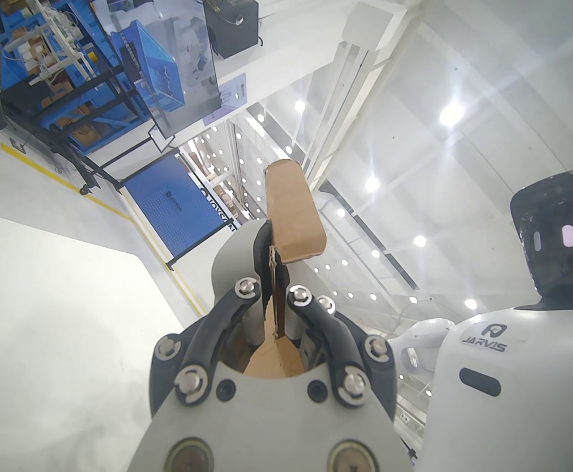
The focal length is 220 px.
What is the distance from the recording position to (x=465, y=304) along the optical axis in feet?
13.95

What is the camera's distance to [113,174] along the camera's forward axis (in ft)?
10.34

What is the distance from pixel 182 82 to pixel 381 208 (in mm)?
4499

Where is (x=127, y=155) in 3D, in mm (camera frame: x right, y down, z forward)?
(-2112, -1228, 3001)

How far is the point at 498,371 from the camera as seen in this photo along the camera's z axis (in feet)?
0.84

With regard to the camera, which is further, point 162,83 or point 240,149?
point 240,149

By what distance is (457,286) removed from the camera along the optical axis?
425.1 centimetres

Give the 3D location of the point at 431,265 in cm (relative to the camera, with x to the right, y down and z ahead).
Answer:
(343.1, 54.6, 453.7)

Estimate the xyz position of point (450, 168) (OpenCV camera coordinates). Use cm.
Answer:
(291.6, -118.5, 339.8)

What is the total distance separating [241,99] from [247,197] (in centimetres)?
377.6

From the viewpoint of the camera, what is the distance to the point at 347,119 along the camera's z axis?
13.367ft

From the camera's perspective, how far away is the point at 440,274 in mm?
4456

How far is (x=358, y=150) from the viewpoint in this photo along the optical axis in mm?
4597

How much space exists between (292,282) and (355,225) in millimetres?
6216

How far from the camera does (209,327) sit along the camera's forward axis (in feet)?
0.24

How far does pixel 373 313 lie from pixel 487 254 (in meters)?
3.84

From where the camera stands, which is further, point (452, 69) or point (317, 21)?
point (317, 21)

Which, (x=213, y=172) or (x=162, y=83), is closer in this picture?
(x=162, y=83)

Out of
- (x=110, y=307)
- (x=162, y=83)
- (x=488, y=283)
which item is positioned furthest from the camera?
(x=488, y=283)

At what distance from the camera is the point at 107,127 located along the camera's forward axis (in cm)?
250.8

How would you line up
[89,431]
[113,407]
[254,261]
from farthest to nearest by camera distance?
[113,407]
[89,431]
[254,261]

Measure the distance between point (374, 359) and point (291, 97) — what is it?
5.71 m

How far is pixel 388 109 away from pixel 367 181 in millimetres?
1492
